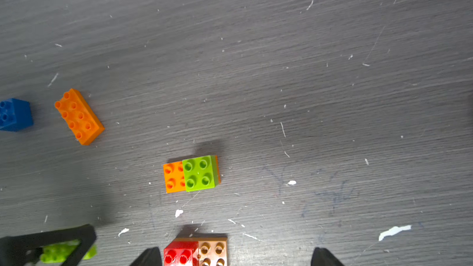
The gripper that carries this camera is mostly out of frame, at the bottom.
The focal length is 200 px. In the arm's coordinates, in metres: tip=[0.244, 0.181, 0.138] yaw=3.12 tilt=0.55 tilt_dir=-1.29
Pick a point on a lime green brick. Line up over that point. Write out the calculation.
Lime green brick: at (202, 177)
Going straight down, the gripper lands at: (263, 200)
Error right in the picture ~ -0.060 m
Error up in the picture ~ 0.025 m
Picture right, in the arm's axes = (cos(yaw), sin(yaw)) = (cos(3.12), sin(3.12)) = (-1.000, 0.022)
Picture up, in the arm's axes = (-sin(yaw), cos(yaw)) = (-0.022, -1.000)
Move = error right * picture right + error up * picture up = -0.060 * (-1.000, 0.022) + 0.025 * (-0.022, -1.000) = (0.059, -0.026) m
New position = tip + move = (0.244, 0.181) + (0.059, -0.026) = (0.303, 0.155) m
Distance to move = sqrt(0.059**2 + (-0.026)**2) = 0.064 m
Lined up before moving (within 0.02 m)? 0.064 >= 0.02, so no
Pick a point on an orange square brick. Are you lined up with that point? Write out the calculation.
Orange square brick: at (83, 122)
Going straight down, the gripper lands at: (263, 200)
Error right in the picture ~ -0.223 m
Error up in the picture ~ 0.083 m
Picture right, in the arm's axes = (cos(yaw), sin(yaw)) = (cos(3.12), sin(3.12)) = (-1.000, 0.022)
Picture up, in the arm's axes = (-sin(yaw), cos(yaw)) = (-0.022, -1.000)
Move = error right * picture right + error up * picture up = -0.223 * (-1.000, 0.022) + 0.083 * (-0.022, -1.000) = (0.221, -0.088) m
New position = tip + move = (0.244, 0.181) + (0.221, -0.088) = (0.465, 0.093) m
Distance to move = sqrt(0.221**2 + (-0.088)**2) = 0.238 m
Lined up (within 0.02 m)? 0.238 >= 0.02, so no
